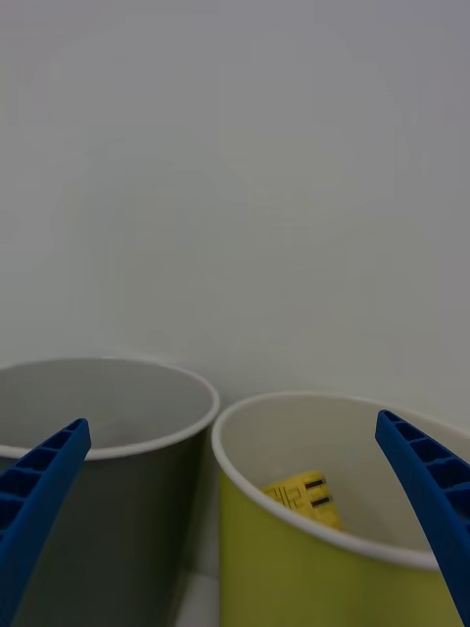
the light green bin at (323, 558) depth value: 7 inches
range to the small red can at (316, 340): Not visible
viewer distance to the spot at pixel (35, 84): 15 inches
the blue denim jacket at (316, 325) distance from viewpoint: Not visible
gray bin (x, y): (98, 508)
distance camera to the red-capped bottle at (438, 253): Can't see any red-capped bottle
